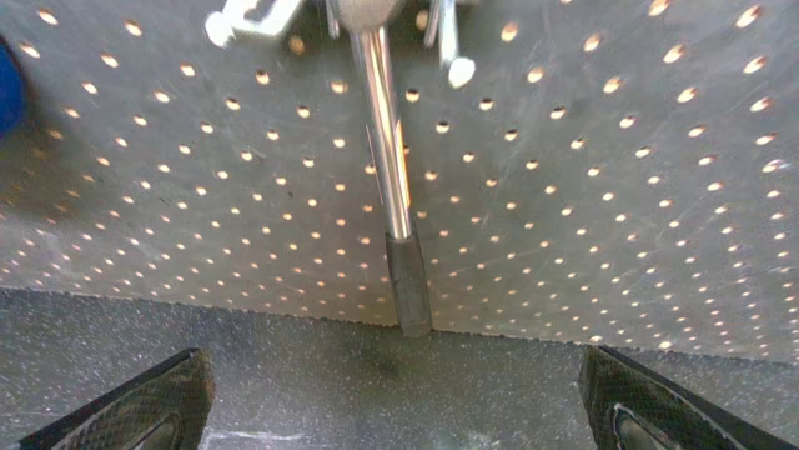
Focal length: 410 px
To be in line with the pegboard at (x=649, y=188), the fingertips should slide 103 mm right.
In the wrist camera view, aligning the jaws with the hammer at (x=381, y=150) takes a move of 7 mm left and 28 mm up.
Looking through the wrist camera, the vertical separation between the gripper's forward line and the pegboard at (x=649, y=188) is 9 mm up.
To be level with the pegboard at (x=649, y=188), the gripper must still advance 86 mm.
